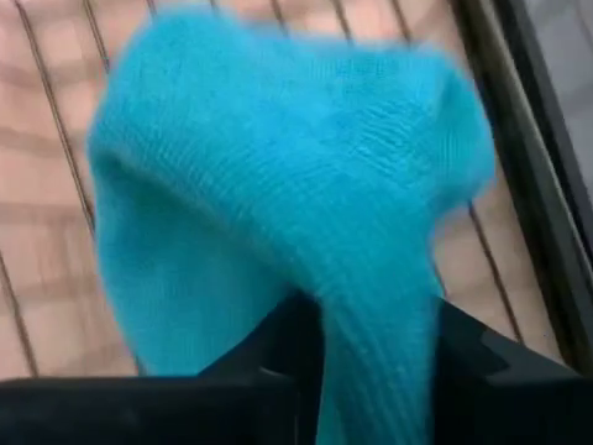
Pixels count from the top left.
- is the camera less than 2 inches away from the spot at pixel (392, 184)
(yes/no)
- No.
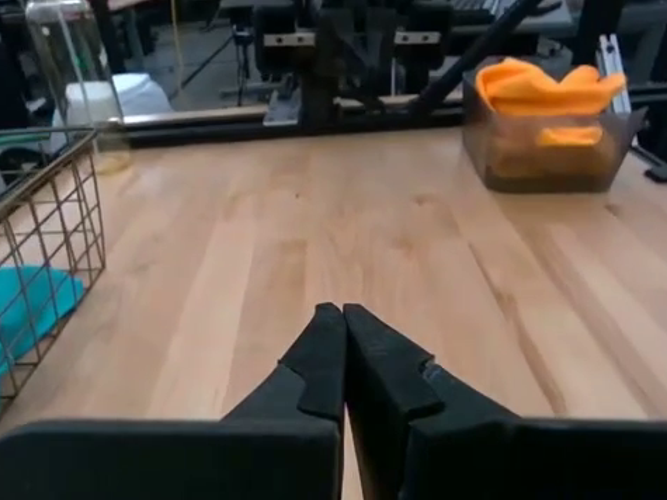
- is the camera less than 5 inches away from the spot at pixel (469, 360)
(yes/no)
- No.
